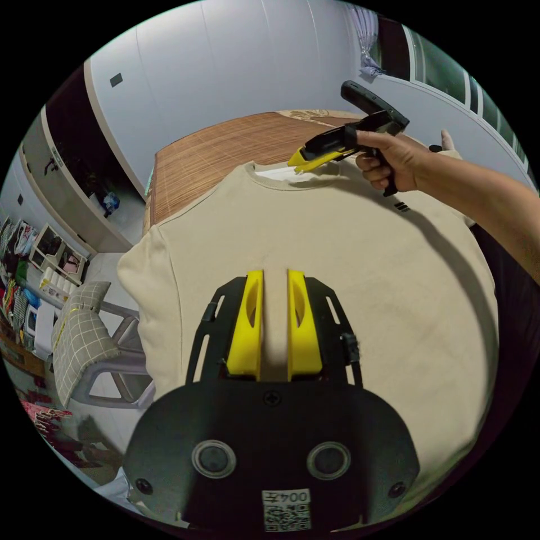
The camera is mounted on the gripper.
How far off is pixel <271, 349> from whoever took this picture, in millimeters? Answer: 150
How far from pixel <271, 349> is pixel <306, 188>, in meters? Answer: 0.275
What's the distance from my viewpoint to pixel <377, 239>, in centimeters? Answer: 21.1
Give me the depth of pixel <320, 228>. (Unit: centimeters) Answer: 22.3
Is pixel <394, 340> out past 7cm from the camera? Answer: yes
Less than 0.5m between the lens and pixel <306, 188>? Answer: yes
